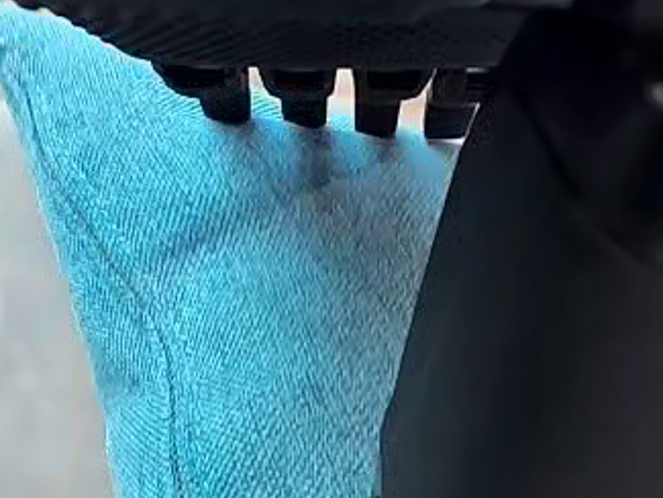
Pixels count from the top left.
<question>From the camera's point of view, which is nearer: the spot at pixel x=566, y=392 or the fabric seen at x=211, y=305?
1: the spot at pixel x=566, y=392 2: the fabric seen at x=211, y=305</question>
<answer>1</answer>
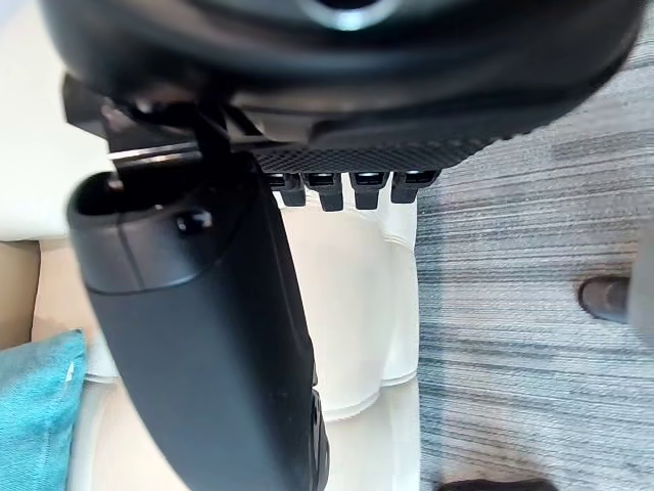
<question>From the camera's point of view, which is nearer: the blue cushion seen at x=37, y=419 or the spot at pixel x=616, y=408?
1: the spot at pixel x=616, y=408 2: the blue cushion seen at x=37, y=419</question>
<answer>2</answer>
